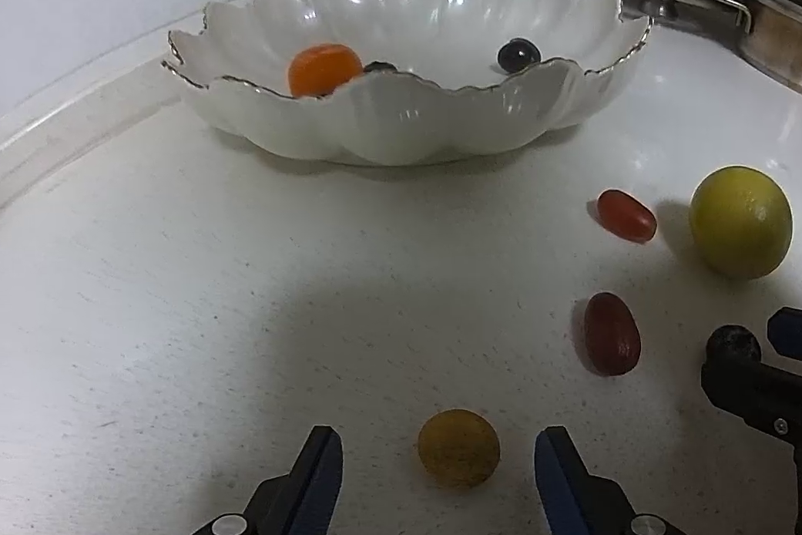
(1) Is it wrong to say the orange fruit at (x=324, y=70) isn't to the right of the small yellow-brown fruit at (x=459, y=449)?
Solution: No.
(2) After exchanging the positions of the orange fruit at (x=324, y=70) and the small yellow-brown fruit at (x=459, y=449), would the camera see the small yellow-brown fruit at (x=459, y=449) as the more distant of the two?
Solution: Yes.
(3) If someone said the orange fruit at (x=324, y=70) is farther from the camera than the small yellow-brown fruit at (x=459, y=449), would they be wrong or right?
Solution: Right.
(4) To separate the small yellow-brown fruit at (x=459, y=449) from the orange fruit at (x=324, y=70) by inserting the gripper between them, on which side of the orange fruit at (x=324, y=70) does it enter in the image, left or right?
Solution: Right.
